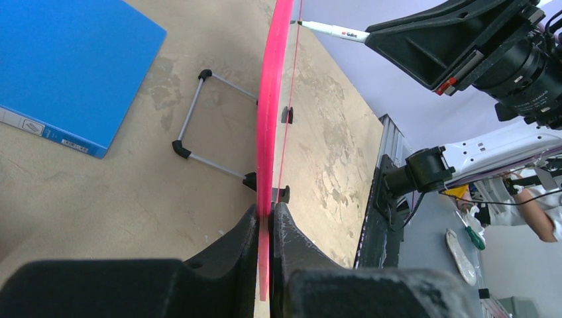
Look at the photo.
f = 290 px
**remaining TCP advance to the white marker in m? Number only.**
0.183

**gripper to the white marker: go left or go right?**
right

